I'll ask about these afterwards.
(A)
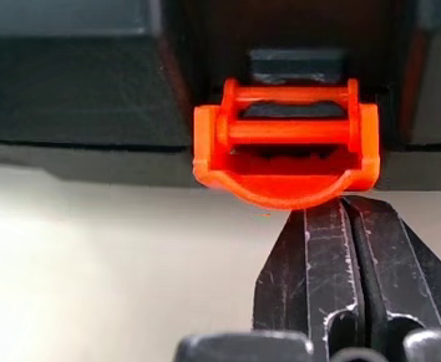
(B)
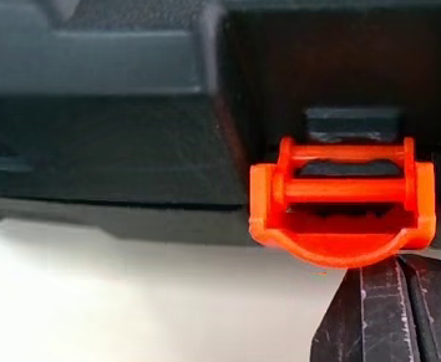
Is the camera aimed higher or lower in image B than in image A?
Higher.
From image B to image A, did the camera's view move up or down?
Down.
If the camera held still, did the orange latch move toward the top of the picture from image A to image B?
No.
